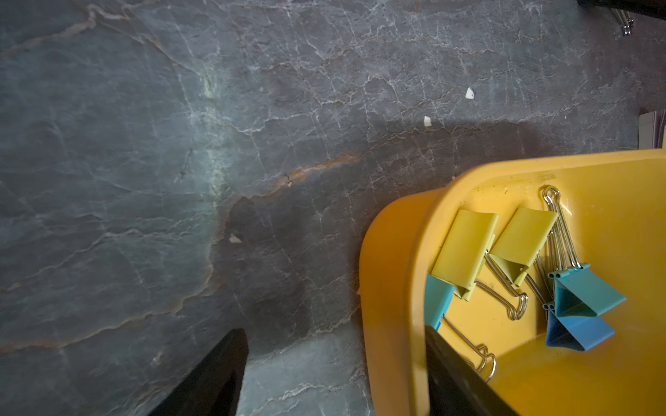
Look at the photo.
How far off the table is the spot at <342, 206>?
About 0.000 m
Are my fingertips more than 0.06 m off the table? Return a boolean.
False
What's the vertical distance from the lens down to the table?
About 0.130 m
